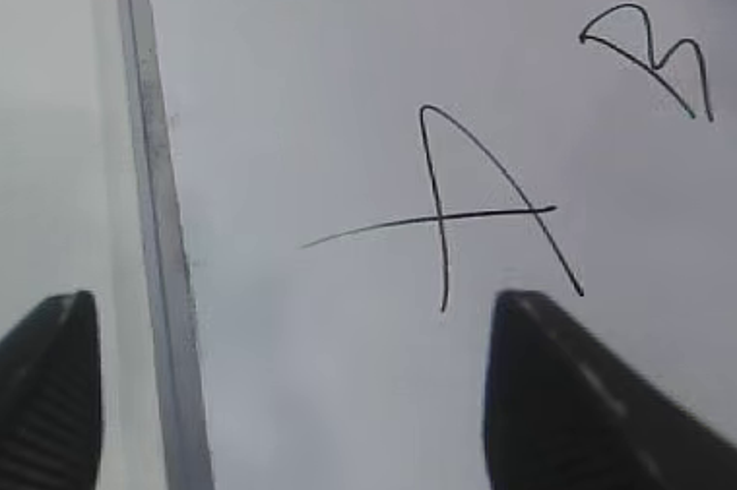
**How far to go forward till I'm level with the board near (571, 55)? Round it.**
36 centimeters ahead.

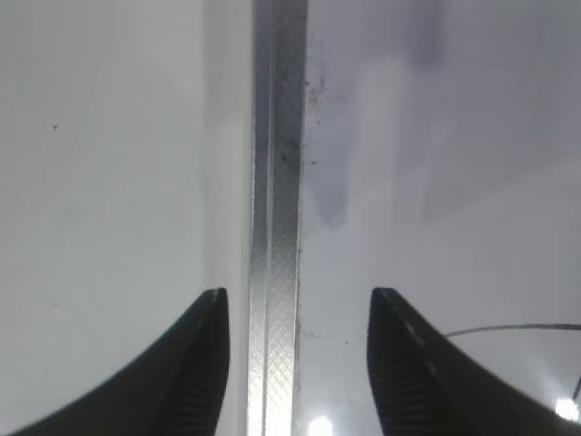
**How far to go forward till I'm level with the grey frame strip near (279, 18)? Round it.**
5 centimeters ahead.

